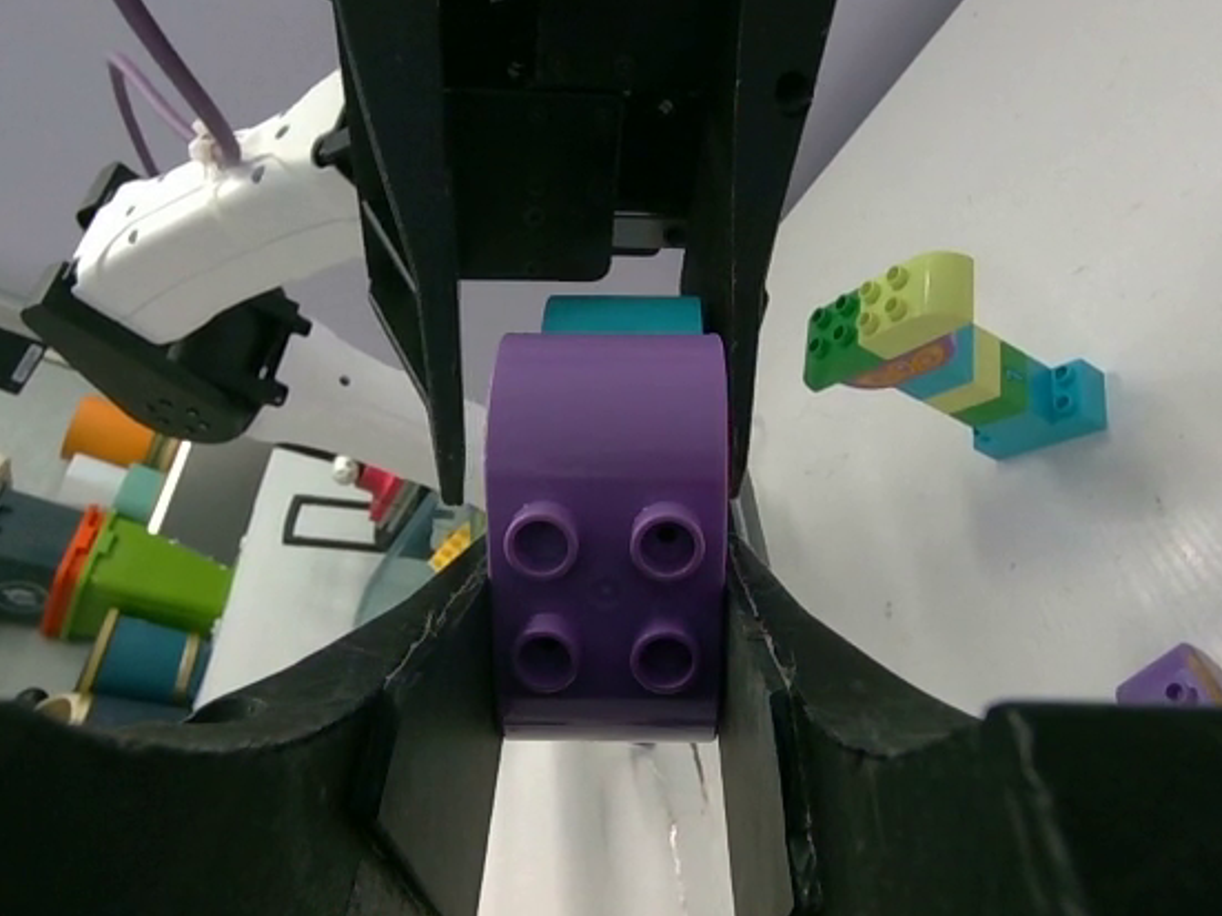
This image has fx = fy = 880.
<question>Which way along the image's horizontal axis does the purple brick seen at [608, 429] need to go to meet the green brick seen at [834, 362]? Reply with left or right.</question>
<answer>right</answer>
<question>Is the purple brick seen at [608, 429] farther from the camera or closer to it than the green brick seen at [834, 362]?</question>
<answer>closer</answer>
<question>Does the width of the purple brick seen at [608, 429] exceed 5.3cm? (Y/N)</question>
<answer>N</answer>
